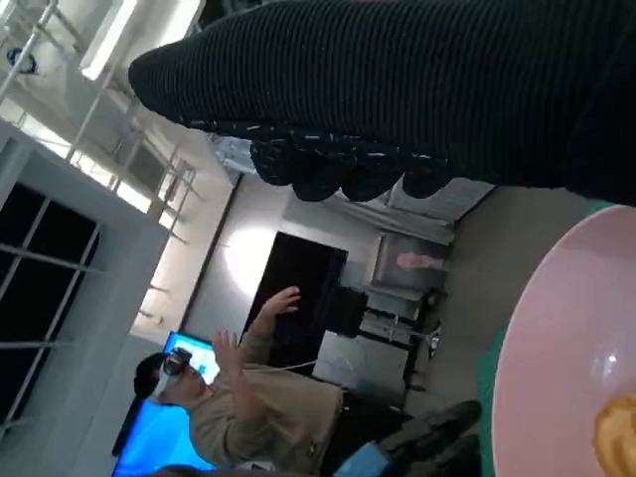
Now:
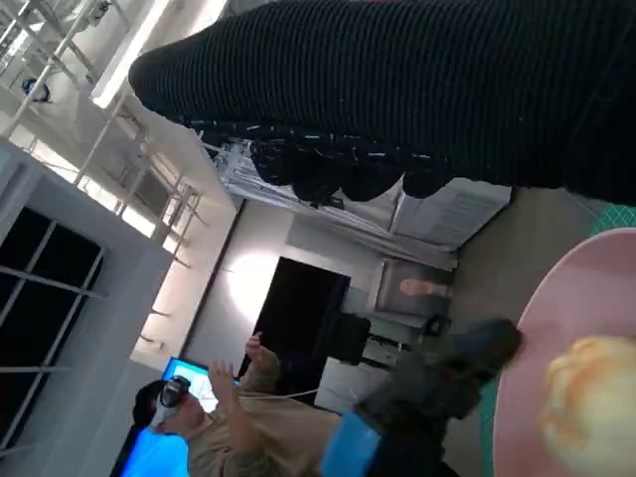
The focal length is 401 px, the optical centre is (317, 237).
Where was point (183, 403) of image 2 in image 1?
[185, 374]
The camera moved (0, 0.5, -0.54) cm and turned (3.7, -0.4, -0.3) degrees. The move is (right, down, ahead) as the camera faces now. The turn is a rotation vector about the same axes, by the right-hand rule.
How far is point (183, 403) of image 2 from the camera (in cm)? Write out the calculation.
In image 1: (185, 374)
Lens distortion: small
With the camera's turn undone = (185, 374) rotated by (-3.7, 0.4, 0.3) degrees = (184, 403)
Parallax in x = 184 - 183 = 1 px, too small to triangulate
Estimated depth ≈ 113.1 cm
